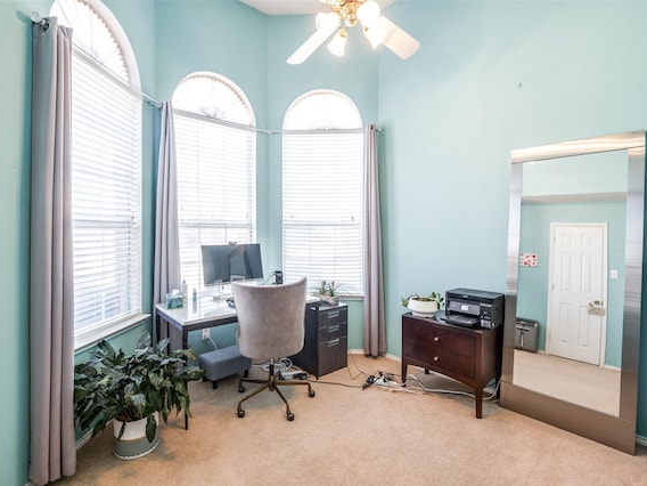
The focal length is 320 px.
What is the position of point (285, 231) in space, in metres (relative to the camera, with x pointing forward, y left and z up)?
(3.70, 0.44, 0.14)

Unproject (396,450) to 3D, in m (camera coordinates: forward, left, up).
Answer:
(2.02, -0.45, -1.28)

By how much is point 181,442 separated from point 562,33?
12.6 ft

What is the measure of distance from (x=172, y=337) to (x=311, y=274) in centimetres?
159

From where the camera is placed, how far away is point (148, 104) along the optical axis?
9.07ft

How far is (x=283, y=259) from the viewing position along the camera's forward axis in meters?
3.69

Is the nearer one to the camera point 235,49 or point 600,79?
point 600,79

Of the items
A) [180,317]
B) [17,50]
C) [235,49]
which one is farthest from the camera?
[235,49]

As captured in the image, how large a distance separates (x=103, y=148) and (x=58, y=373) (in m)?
1.54

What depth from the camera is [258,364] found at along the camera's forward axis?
335 cm

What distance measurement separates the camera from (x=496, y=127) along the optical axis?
2752 mm

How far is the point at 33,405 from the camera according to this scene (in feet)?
5.21

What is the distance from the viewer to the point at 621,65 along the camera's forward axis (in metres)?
2.17

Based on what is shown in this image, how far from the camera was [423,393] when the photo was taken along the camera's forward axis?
2754 millimetres

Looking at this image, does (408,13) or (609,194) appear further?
(408,13)

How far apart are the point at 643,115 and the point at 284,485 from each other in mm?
3054

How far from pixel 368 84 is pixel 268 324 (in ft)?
9.09

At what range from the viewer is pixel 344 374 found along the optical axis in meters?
3.11

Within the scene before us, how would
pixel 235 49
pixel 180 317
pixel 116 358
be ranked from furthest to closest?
pixel 235 49
pixel 180 317
pixel 116 358

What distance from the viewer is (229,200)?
3.46 m

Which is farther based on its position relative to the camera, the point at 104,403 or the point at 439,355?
the point at 439,355

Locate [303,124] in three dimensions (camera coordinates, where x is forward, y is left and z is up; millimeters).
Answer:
(3721, 234, 1354)

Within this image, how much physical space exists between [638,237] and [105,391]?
10.9 ft
